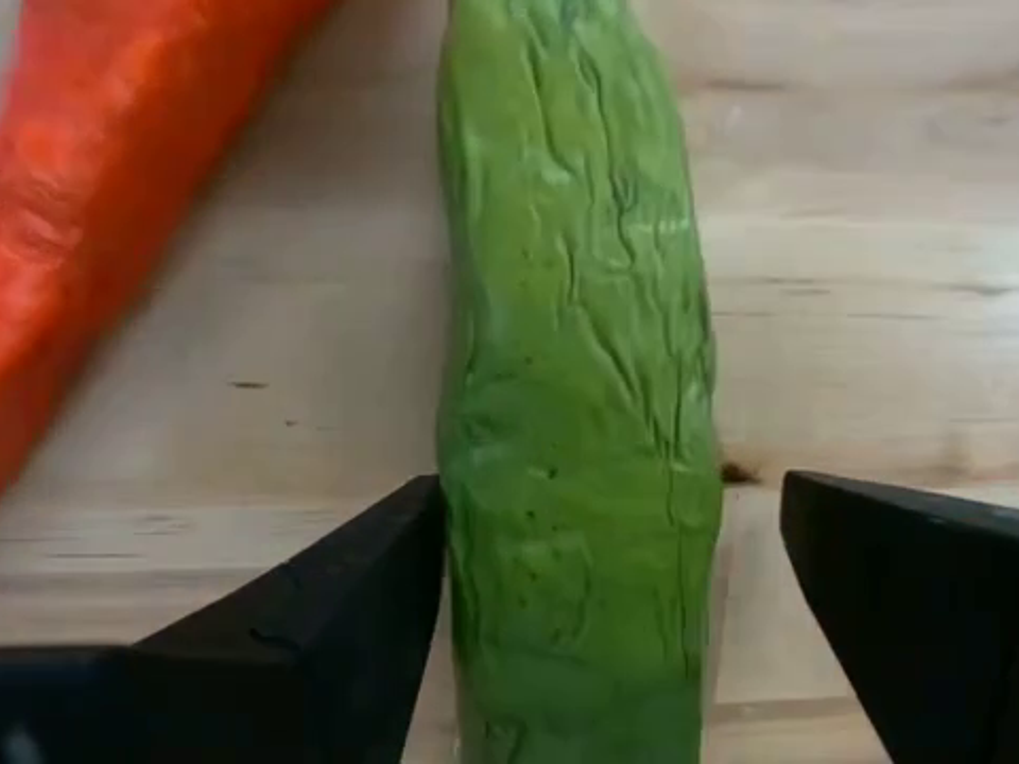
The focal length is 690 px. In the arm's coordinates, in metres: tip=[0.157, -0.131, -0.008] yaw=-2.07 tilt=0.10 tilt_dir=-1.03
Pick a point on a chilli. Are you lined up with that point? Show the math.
Chilli: at (54, 319)
Going straight down, the gripper lands at: (622, 502)
Gap right in the image ≈ -0.075 m
Gap up in the image ≈ 0.032 m
Image right, in the arm's axes = (cos(yaw), sin(yaw)) = (cos(-2.07), sin(-2.07)) = (-0.479, -0.878)
Image up, in the arm's axes = (-sin(yaw), cos(yaw)) = (0.878, -0.479)
Move = gap right · image right + gap up · image up = -0.075 · (-0.479, -0.878) + 0.032 · (0.878, -0.479) = (0.064, 0.051) m
New position = tip + move = (0.157, -0.131) + (0.064, 0.051) = (0.221, -0.080) m
Distance to move = √(0.064² + 0.051²) = 0.082 m
Lined up (within 0.02 m)? 0.082 ≥ 0.02, so no
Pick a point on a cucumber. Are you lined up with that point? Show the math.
Cucumber: at (584, 383)
Going straight down, the gripper lands at: (622, 502)
Gap right in the image ≈ -0.008 m
Gap up in the image ≈ 0.024 m
Image right, in the arm's axes = (cos(yaw), sin(yaw)) = (cos(-2.07), sin(-2.07)) = (-0.479, -0.878)
Image up, in the arm's axes = (-sin(yaw), cos(yaw)) = (0.878, -0.479)
Move = gap right · image right + gap up · image up = -0.008 · (-0.479, -0.878) + 0.024 · (0.878, -0.479) = (0.025, -0.004) m
New position = tip + move = (0.157, -0.131) + (0.025, -0.004) = (0.182, -0.135) m
Distance to move = √(0.025² + (-0.004)²) = 0.025 m
Lined up (within 0.02 m)? 0.025 ≥ 0.02, so no
